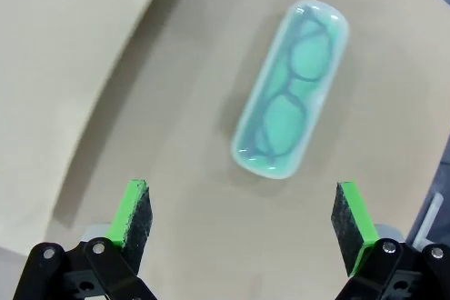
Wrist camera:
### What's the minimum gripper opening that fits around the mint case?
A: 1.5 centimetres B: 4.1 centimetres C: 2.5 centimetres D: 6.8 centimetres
D

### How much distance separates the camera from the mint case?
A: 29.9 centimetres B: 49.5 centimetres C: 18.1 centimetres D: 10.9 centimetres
A

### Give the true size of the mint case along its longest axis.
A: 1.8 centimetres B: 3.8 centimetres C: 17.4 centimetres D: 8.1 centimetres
C

